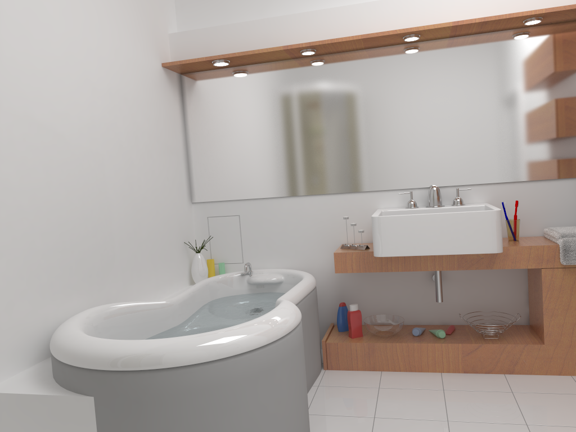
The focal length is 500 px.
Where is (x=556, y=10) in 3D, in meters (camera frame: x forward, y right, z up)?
(2.61, 1.40, 1.07)

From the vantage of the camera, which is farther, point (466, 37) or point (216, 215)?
point (216, 215)

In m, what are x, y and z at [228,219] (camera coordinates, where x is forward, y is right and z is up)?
(3.44, -0.41, -0.02)

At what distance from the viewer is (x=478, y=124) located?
9.81ft

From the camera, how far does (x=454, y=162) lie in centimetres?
304

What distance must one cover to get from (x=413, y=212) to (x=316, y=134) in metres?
0.80

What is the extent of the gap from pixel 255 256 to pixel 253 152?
27.9 inches

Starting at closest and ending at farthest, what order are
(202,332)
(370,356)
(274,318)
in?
(274,318) → (202,332) → (370,356)

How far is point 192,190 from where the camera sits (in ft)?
11.4

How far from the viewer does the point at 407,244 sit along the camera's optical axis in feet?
8.61

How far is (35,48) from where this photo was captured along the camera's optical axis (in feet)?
6.89

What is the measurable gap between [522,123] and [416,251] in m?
1.06

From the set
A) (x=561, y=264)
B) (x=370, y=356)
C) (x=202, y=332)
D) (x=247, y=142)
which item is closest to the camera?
(x=202, y=332)

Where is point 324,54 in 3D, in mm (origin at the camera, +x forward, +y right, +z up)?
(3158, 230, 1024)

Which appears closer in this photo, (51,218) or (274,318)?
(274,318)

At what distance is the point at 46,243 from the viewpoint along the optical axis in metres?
2.10

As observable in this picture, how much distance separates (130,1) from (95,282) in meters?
1.60

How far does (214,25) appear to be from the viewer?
3343 millimetres

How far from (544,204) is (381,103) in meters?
1.14

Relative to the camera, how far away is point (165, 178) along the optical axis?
3.14 metres

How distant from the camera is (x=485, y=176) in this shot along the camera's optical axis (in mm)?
3007

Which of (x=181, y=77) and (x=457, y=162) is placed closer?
(x=457, y=162)

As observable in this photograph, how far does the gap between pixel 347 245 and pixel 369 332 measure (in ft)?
1.86
